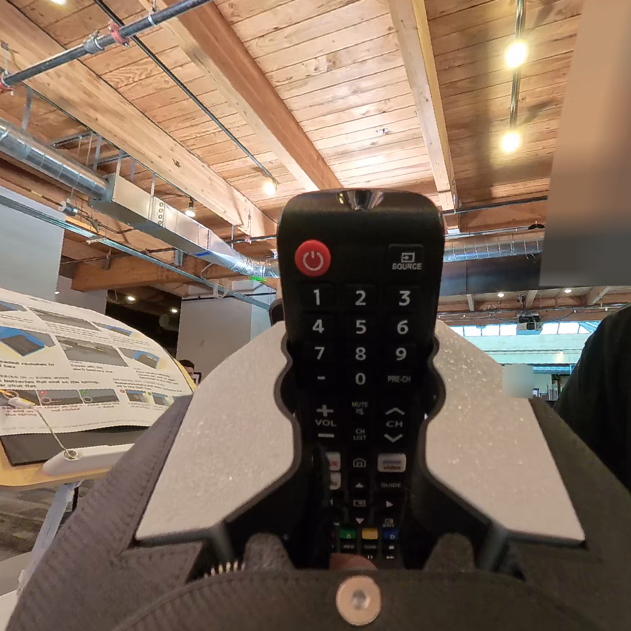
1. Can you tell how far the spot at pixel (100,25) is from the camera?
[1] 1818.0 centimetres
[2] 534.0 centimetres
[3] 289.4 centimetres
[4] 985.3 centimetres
3
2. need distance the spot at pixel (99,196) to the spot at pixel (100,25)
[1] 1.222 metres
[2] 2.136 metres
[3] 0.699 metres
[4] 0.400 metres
1
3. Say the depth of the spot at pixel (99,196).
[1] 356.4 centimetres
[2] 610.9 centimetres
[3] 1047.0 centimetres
1
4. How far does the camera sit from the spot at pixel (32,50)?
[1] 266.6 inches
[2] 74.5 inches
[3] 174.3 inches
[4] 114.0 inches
4
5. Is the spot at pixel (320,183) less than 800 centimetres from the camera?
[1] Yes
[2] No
1
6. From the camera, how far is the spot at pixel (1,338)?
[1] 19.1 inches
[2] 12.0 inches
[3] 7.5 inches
1
